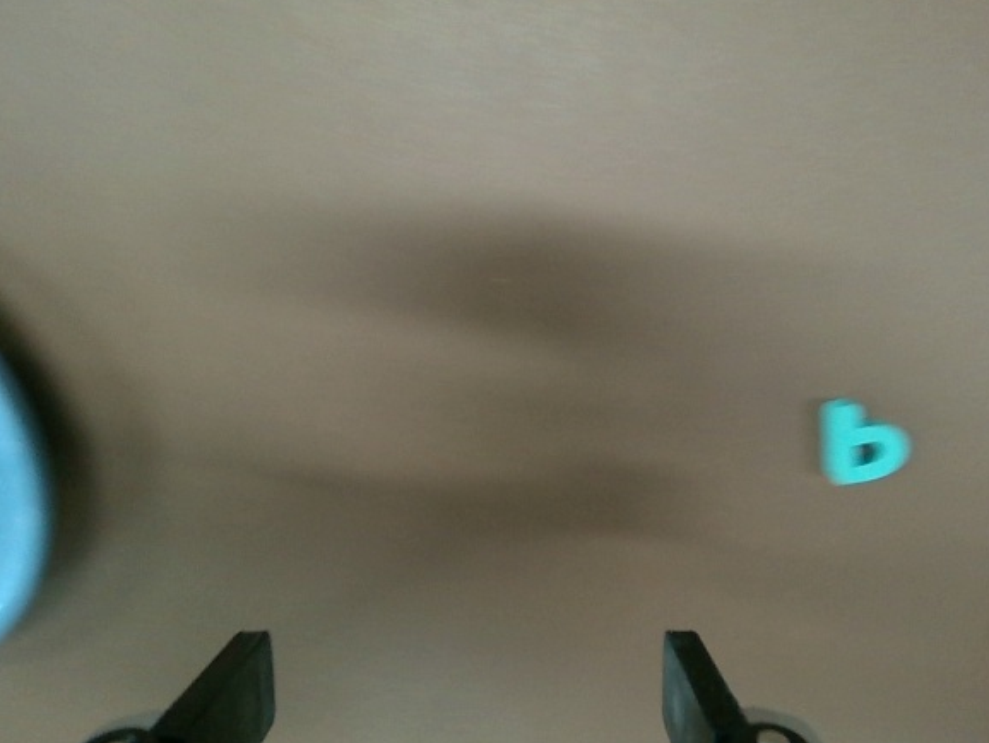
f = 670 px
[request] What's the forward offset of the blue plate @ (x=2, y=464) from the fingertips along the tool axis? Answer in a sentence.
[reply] Only counting the approach direction, the blue plate is forward of the fingertip plane by 8.4 cm.
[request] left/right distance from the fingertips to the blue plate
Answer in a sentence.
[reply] The lateral shift required before the jaws line up with the blue plate is 18.0 cm to the left.
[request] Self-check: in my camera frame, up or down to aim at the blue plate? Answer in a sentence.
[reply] To be aimed dead at the blue plate, I should move in my camera view up.
